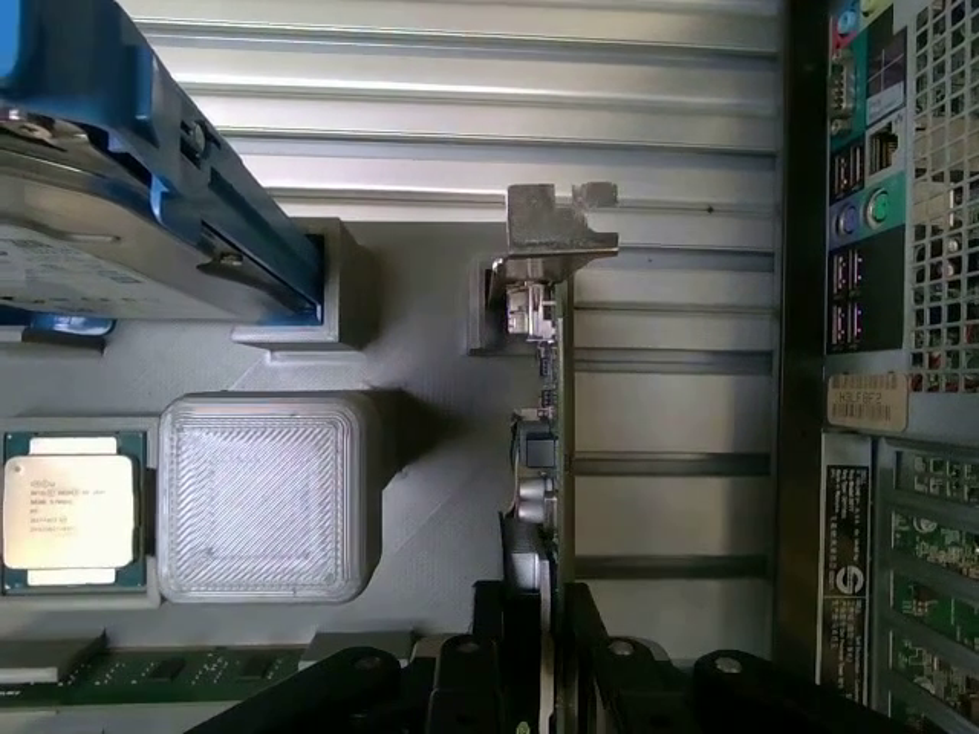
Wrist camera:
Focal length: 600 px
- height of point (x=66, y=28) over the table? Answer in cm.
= 15.8
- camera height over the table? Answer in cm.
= 22.5
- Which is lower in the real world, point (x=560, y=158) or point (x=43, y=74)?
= point (x=560, y=158)
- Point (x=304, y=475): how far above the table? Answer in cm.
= 14.5
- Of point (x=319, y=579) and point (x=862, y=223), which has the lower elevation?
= point (x=862, y=223)
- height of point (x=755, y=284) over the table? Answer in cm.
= 0.0
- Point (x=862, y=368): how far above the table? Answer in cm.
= 4.4
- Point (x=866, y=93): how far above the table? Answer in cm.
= 4.6
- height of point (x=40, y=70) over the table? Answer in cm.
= 16.0
